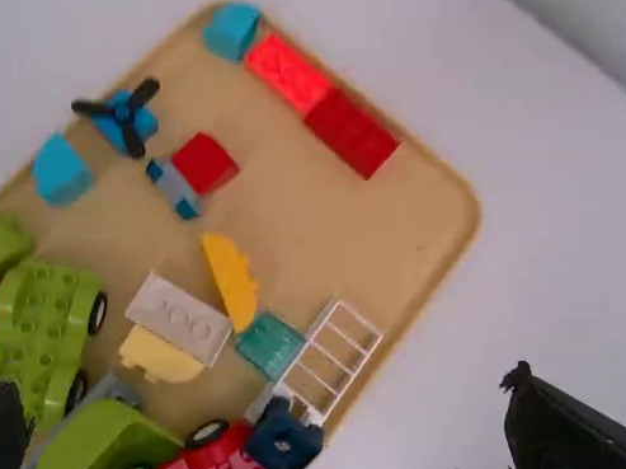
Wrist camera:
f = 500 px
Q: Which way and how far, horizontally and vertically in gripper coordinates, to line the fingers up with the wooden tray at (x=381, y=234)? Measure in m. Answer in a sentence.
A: To line the gripper up with the wooden tray at (x=381, y=234) in its own frame, it should move 0.084 metres right and 0.091 metres down.
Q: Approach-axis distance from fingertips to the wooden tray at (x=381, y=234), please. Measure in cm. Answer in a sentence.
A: The wooden tray at (x=381, y=234) lies ahead of the gripper tips, along the gripper axis, by 25.0 centimetres.
